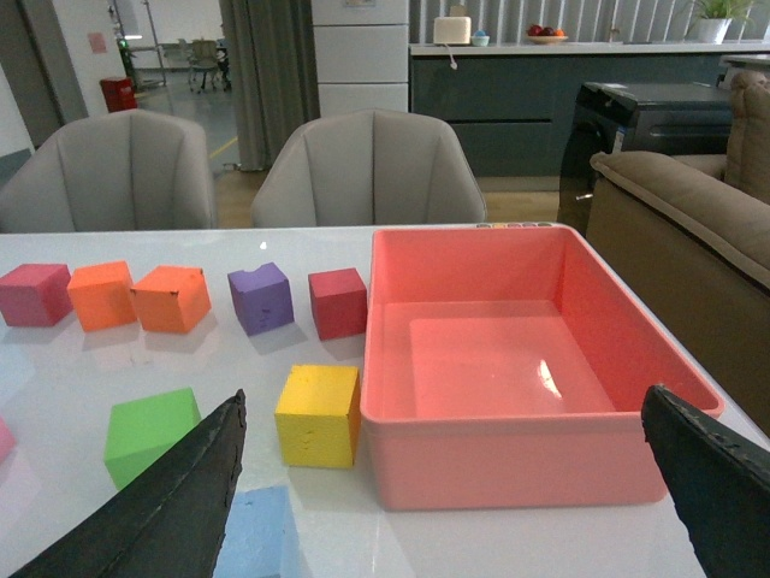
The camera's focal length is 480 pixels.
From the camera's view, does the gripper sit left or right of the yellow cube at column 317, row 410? right
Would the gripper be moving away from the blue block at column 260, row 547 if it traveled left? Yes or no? No.
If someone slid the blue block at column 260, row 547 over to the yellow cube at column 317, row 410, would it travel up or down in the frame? up
